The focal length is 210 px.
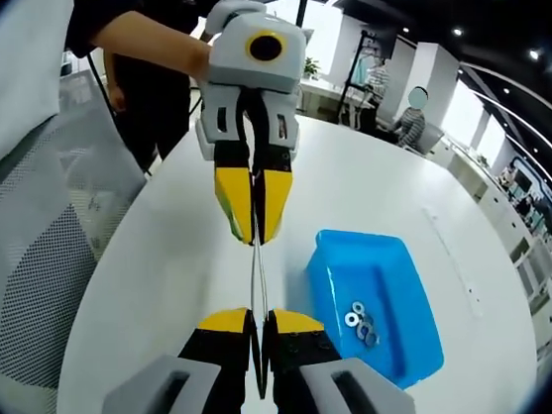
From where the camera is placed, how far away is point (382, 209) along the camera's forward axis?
1.194 ft

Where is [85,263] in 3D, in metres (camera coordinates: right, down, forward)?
(-0.241, 0.070, 0.176)

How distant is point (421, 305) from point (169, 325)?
25.2 cm

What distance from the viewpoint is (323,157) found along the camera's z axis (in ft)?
1.544

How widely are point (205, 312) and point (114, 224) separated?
0.191m

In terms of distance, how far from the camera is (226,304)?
0.178 meters

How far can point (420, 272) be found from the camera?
26.1 centimetres

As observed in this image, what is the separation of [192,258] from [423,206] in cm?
51.4

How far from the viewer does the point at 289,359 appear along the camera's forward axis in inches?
2.41

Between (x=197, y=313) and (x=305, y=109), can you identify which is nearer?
(x=197, y=313)

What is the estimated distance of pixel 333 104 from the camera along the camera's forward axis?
230.8cm

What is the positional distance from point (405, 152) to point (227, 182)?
2.997 ft

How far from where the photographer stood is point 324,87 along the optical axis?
6.664 feet

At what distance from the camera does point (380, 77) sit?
5.268 ft

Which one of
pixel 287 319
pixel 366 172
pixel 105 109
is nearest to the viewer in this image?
pixel 287 319

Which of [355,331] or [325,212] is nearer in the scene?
[355,331]

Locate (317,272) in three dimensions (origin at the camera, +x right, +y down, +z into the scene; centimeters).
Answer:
(4.2, 6.5, 19.8)
